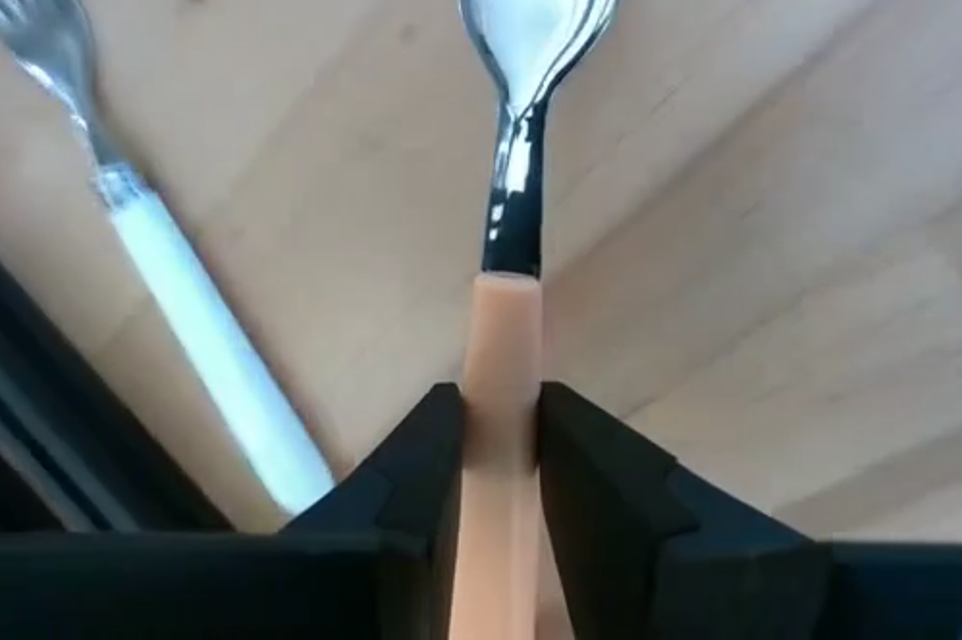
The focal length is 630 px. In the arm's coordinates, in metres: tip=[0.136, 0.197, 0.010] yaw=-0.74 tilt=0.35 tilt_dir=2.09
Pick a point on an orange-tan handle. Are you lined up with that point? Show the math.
Orange-tan handle: at (502, 363)
Spot straight below the gripper: (495, 408)
Error right in the picture ≈ 0.003 m
Error up in the picture ≈ 0.012 m
Picture right, in the arm's axes = (cos(yaw), sin(yaw)) = (cos(-0.74), sin(-0.74)) = (0.738, -0.674)
Picture up, in the arm's axes = (-sin(yaw), cos(yaw)) = (0.674, 0.738)
Move = error right × picture right + error up × picture up = 0.003 × (0.738, -0.674) + 0.012 × (0.674, 0.738) = (0.010, 0.007) m
Goal = tip + move = (0.136, 0.197) + (0.010, 0.007) = (0.146, 0.204) m
Distance to move = √(0.010² + 0.007²) = 0.012 m
Lined up (within 0.02 m)? 0.012 < 0.02, so yes
